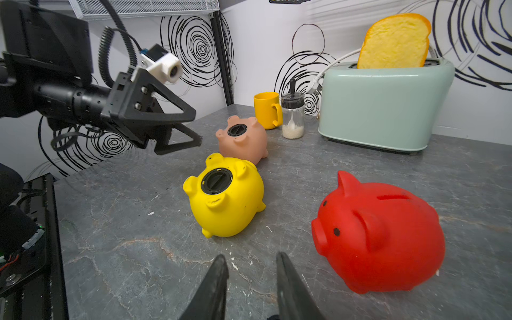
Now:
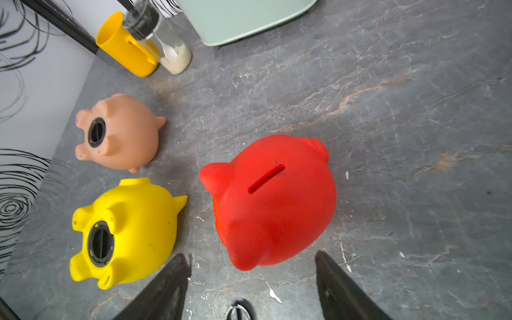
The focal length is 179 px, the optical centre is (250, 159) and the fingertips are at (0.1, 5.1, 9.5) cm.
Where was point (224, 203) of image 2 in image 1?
[348, 197]
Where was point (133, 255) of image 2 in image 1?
[235, 201]
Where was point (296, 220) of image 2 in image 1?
[408, 245]
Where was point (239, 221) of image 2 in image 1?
[363, 212]
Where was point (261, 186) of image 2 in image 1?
[389, 199]
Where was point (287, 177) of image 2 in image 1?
[412, 205]
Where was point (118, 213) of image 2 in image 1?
[245, 168]
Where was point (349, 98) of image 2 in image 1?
[443, 218]
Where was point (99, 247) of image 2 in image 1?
[211, 183]
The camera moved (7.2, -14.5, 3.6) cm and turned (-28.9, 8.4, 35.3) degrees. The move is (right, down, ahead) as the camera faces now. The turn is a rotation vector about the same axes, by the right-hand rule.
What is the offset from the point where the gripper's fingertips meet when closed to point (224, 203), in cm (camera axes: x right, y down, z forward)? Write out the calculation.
Match in image 1: (348, 197)
Lens distortion: small
With the camera's turn undone = (348, 197) rotated by (28.9, -8.4, -35.3) degrees = (301, 51)
Disparity in y = 51 - 203 = -152 px
Pixels from centre = 51 - 159 = -108 px
Depth = (focal length * move down - pixels from centre * move ahead) / disparity = (179 * (-14.5) - (-108) * 3.6) / (-152) = (-2595.5 - (-388.8)) / (-152) = -2206.7 / (-152) = 14.5 cm
Right of the camera ≈ -2.1 cm
Down from the camera ≈ 3.3 cm
Offset = (right, down, depth) - fingertips = (-2.1, 3.3, 14.5) - (0.1, 5.1, 9.5) = (-2.2, -1.8, 5.0) cm
Between the fingers? no
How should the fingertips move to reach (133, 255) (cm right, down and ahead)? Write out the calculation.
Match in image 1: (235, 201)
Lens distortion: small
With the camera's turn undone = (235, 201) rotated by (28.9, -8.4, -35.3) degrees = (209, 124)
Disparity in y = 124 - 255 = -131 px
Pixels from centre = 124 - 159 = -35 px
Depth = (focal length * move down - pixels from centre * move ahead) / disparity = (179 * (-14.5) - (-35) * 3.6) / (-131) = (-2595.5 - (-126)) / (-131) = -2469.5 / (-131) = 18.9 cm
Right of the camera ≈ -12.3 cm
Down from the camera ≈ 9.5 cm
Offset = (right, down, depth) - fingertips = (-12.3, 9.5, 18.9) - (0.1, 5.1, 9.5) = (-12.4, 4.4, 9.4) cm
Between the fingers? no
